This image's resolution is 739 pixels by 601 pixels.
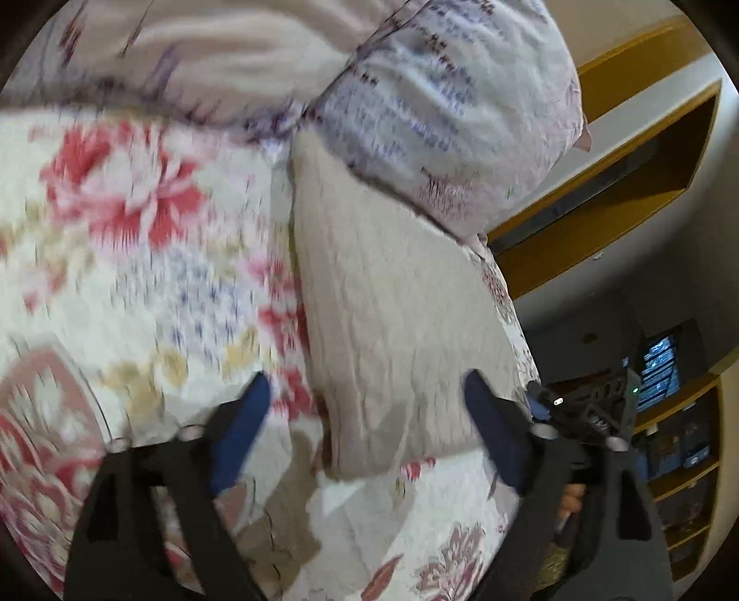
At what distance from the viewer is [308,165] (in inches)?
7.57

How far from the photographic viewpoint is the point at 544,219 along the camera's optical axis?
1456mm

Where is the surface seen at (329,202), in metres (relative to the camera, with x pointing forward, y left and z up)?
(0.173, 0.025, 0.064)

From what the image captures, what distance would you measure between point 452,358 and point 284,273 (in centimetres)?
12.5

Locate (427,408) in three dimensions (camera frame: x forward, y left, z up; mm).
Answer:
(146, -32, -58)

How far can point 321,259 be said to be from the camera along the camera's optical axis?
0.151 m

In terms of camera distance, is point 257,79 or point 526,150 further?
point 526,150

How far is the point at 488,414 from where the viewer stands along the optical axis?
0.087 meters

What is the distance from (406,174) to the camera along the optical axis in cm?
33.2

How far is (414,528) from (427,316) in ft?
0.473

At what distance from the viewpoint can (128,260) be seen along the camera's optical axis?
9.9cm

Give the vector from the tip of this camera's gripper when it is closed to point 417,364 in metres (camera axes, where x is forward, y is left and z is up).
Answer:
(0.024, -0.028, 0.000)

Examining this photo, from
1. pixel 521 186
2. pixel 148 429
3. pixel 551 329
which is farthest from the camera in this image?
pixel 551 329

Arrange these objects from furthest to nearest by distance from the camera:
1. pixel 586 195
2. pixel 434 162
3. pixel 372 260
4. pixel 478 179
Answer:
1. pixel 586 195
2. pixel 478 179
3. pixel 434 162
4. pixel 372 260

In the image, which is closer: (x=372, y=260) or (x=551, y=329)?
(x=372, y=260)

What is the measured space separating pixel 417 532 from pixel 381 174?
1.177 ft

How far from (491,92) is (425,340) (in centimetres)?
30.5

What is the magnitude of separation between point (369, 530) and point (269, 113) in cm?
30.6

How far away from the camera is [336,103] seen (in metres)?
0.239

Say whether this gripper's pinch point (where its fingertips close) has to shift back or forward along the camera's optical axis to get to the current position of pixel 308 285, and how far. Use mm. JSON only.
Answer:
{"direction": "forward", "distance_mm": 23}

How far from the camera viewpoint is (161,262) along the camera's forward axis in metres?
0.113

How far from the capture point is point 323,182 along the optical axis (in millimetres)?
182

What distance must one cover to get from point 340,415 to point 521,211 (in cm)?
82.8

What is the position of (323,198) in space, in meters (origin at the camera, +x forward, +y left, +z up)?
(0.171, 0.028, 0.066)

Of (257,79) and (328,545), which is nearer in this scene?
(328,545)

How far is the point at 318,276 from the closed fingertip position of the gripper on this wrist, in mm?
58

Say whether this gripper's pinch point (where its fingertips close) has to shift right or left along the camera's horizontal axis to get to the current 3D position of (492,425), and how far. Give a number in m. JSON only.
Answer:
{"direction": "right", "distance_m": 0.042}
